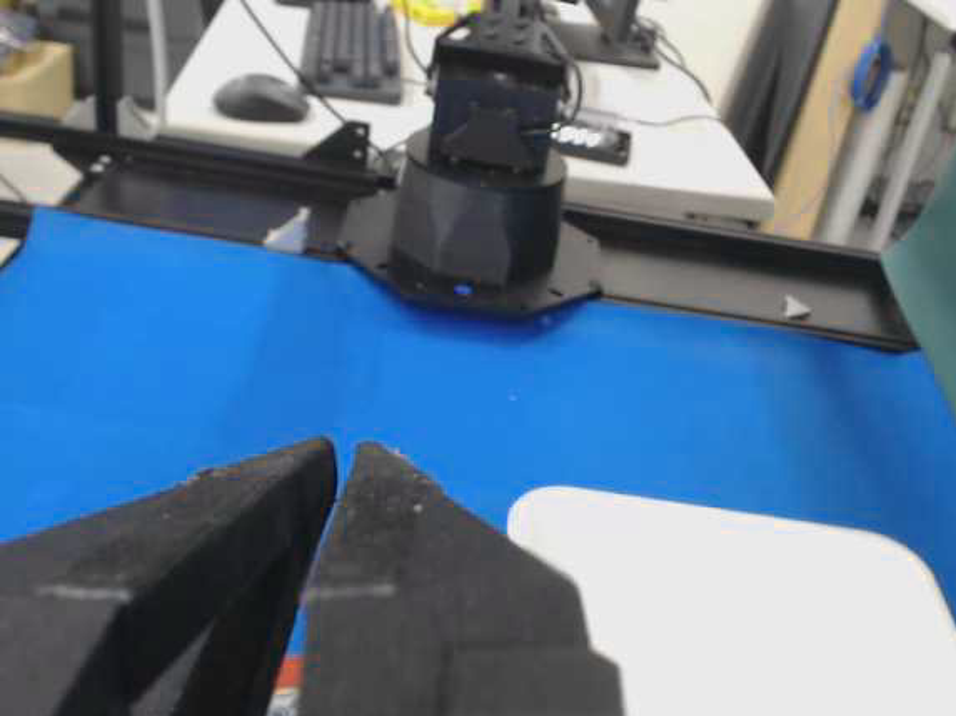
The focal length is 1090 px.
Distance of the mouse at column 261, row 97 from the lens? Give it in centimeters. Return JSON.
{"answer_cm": 106.4}
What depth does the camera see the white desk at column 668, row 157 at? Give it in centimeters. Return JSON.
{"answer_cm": 119.6}
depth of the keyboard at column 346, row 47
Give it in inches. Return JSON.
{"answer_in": 49.5}
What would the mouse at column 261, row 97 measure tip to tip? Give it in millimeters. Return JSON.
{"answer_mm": 89}
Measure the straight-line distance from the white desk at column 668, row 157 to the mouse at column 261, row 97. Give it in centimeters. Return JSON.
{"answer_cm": 43.8}
